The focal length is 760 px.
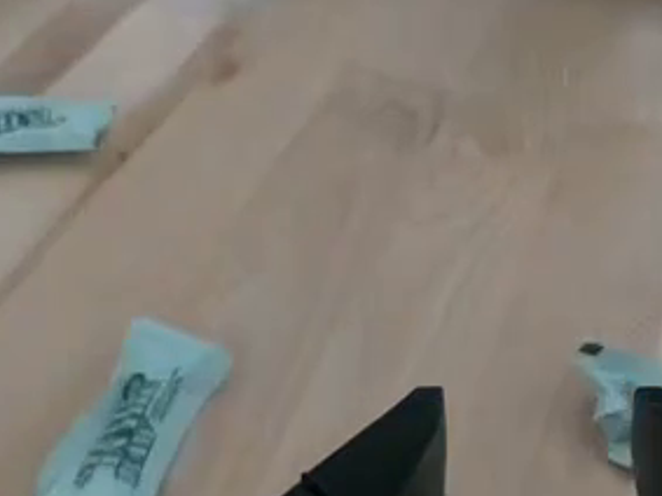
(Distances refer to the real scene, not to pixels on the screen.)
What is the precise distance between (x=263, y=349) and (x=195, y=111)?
0.111 m

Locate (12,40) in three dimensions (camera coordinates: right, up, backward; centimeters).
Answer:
(-12.2, 8.0, -32.5)

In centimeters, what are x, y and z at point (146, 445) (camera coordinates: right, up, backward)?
(-4.5, -5.0, -19.8)

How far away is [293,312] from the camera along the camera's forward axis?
0.230 meters

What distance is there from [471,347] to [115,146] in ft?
0.477

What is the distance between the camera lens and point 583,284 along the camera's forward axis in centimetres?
23.3

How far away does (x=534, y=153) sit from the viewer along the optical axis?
274 mm

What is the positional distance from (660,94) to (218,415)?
0.216 meters

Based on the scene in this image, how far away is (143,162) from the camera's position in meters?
0.276

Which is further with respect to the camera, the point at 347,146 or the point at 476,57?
the point at 476,57

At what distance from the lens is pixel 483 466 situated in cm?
19.3

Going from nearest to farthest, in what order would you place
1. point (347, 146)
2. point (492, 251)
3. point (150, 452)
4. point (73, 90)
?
1. point (150, 452)
2. point (492, 251)
3. point (347, 146)
4. point (73, 90)

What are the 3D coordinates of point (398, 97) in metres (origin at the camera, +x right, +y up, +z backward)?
(0.028, 0.059, -0.298)

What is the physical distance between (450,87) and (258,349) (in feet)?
0.462

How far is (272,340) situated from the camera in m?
0.224

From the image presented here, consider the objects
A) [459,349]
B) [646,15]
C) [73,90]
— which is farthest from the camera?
[646,15]

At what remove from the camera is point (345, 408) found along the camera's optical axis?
0.681 feet

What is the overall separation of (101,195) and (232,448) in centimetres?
10.6

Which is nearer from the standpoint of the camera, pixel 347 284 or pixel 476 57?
pixel 347 284

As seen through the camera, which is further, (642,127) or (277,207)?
(642,127)

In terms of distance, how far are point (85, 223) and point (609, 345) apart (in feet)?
0.552

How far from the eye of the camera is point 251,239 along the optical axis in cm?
25.0

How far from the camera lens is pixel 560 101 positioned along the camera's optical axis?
295mm
